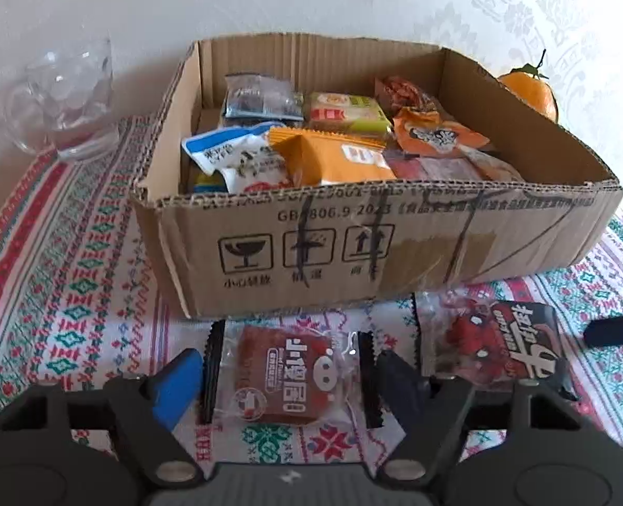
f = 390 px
Who's closer to the camera, the patterned cloth seen at 50,290 or the red pig-print packet seen at 287,373? Reply in plain English. -> Out of the patterned cloth seen at 50,290 and the red pig-print packet seen at 287,373, closest to the camera is the red pig-print packet.
Compute the depth of point 534,109 in camera coordinates. Reply in plain English. -> Along the camera's viewing axis, point 534,109 is 242 mm out.
Tell me if point 386,383 is farther away than point 598,160. Answer yes or no. -> No
closest to cam between point 255,41 and point 189,128? Reply in plain English. -> Between point 255,41 and point 189,128, the lens is nearest to point 189,128.
Where along the depth axis is point 327,403, counting from the camera? Reply in plain English. -> From where the picture was taken, point 327,403 is about 147 mm away.
depth of point 169,332
Reply in plain English. -> Along the camera's viewing axis, point 169,332 is 172 mm out.
